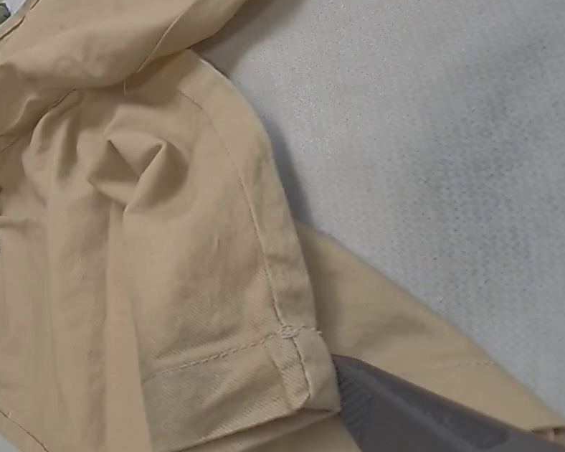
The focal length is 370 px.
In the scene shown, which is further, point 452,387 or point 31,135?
point 31,135

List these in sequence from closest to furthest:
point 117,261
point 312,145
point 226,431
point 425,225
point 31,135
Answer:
point 226,431 → point 425,225 → point 312,145 → point 117,261 → point 31,135

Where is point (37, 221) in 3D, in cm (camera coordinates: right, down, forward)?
(-16.9, 0.0, 22.2)

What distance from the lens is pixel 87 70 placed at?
0.553 feet

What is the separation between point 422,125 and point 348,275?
5.1 centimetres

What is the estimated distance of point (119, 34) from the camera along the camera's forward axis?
153 mm

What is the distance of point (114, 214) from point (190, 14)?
0.11 meters

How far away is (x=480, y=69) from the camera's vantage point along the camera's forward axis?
10.8 cm

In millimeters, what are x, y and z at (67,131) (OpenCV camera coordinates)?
(-133, -59, 203)

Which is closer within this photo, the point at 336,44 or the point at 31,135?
the point at 336,44

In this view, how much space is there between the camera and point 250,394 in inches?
3.76

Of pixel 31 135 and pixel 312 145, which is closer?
pixel 312 145

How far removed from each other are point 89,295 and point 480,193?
0.571 feet

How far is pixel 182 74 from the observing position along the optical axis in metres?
0.16

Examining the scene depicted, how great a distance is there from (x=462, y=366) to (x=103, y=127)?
0.20 m

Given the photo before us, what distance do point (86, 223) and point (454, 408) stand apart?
178 mm

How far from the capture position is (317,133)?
13.3 centimetres

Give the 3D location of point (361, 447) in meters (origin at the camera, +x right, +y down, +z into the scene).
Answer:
(0.022, 0.053, 0.089)

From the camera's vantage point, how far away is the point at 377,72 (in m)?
0.12

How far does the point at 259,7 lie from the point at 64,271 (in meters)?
0.17

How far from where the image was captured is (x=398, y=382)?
85 millimetres

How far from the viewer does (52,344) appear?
0.644 feet

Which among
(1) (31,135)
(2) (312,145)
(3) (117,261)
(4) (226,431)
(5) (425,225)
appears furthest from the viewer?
(1) (31,135)
